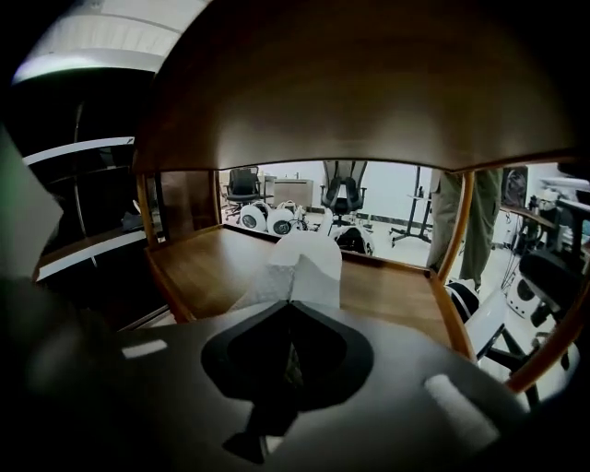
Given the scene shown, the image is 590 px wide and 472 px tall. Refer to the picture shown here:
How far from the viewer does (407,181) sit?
7.107 feet

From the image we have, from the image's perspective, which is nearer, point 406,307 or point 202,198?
point 406,307

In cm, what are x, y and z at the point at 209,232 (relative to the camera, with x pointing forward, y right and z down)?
(44.4, -28.6, -0.3)

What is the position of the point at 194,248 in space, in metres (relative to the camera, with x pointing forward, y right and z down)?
(0.338, -0.266, 0.040)

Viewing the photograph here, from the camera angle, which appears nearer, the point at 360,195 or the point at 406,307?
the point at 406,307

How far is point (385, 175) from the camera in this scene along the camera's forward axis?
7.627ft

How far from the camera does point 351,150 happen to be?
0.183 meters

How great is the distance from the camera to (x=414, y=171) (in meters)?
2.058

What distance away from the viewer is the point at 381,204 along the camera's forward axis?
8.264ft

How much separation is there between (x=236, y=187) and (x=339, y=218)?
1794 mm

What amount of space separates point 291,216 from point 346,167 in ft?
3.037

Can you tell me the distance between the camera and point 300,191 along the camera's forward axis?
291.7 centimetres

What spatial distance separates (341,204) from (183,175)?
1.565m

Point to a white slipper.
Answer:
(299, 266)

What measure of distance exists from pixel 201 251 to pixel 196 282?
130 millimetres

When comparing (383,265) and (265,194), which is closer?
(383,265)

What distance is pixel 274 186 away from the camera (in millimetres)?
3145

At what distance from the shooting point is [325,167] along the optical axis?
1605mm
